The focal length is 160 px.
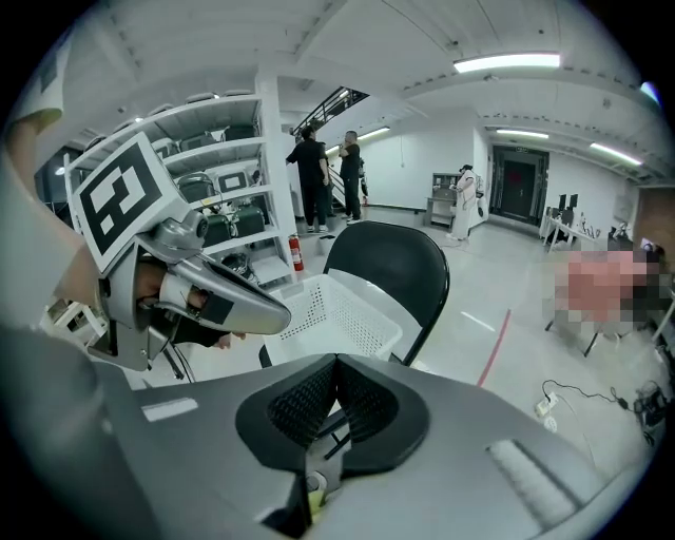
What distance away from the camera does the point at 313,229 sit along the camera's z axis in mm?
2516

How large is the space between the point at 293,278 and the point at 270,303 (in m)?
1.597

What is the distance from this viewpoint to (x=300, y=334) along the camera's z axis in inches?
22.63

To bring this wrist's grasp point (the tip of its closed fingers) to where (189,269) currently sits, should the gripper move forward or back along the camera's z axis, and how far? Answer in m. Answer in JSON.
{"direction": "back", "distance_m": 0.020}

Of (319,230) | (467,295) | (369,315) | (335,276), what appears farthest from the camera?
(319,230)

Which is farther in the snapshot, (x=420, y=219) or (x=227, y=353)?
(x=420, y=219)

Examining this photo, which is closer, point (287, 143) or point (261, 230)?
point (261, 230)

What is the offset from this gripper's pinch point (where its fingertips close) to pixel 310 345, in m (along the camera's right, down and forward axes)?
(-0.092, 0.199, 0.434)

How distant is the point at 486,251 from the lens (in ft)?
6.739

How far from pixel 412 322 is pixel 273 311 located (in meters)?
0.330

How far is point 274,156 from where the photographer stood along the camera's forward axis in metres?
1.399

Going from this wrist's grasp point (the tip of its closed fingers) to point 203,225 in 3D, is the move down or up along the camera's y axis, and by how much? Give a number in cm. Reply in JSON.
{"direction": "up", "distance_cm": 9.9}

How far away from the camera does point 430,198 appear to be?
10.420 ft

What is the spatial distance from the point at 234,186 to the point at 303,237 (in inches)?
47.22

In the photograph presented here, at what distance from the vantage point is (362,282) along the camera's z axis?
50.7 cm

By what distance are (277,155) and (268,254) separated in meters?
1.209

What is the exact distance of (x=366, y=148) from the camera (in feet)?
14.344

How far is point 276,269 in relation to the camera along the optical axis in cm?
168.8

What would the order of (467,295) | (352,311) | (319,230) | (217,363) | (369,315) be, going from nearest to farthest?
1. (369,315)
2. (352,311)
3. (217,363)
4. (467,295)
5. (319,230)

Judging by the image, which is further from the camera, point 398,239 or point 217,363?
point 217,363

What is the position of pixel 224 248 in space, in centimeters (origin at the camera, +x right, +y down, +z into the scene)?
(-100.1, -23.4, 121.7)

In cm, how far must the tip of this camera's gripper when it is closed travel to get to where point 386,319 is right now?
26.6

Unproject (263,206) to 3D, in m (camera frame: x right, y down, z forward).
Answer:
(-0.904, -0.830, 1.732)

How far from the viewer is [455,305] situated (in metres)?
1.183

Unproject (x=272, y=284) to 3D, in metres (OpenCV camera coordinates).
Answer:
(-0.745, 0.105, 1.734)

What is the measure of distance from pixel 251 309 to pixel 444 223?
4.278 m

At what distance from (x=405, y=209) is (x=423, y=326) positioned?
4.609 meters
